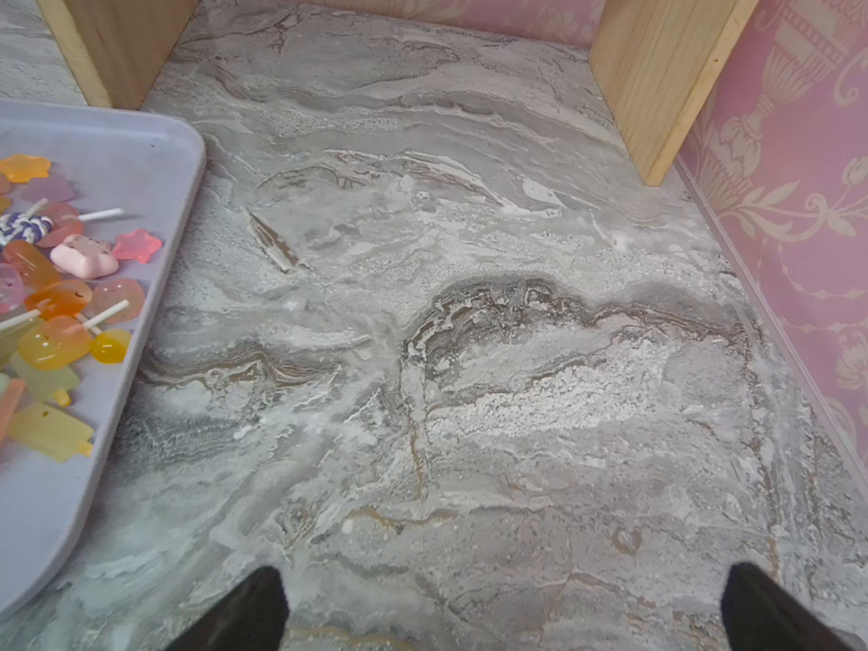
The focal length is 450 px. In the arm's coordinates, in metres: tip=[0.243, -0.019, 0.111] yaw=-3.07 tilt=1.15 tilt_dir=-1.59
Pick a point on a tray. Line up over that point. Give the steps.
Tray: pixel (132, 158)
Going straight down, the gripper lands at: (446, 650)
Offset right in the picture ≈ -0.213 m
Offset up in the picture ≈ 0.228 m
Picture right, in the arm's axes = (cos(yaw), sin(yaw)) = (cos(-3.07), sin(-3.07)) = (-0.997, -0.072)
Picture up, in the arm's axes = (-sin(yaw), cos(yaw)) = (0.072, -0.997)
Move = offset right × picture right + offset up × picture up = -0.213 × (-0.997, -0.072) + 0.228 × (0.072, -0.997) = (0.229, -0.212) m
New position = tip + move = (0.243, -0.019) + (0.229, -0.212) = (0.472, -0.231) m
Distance to move = √(0.229² + (-0.212)²) = 0.312 m
Lined up before the move (within 0.02 m)? 0.312 ≥ 0.02, so no
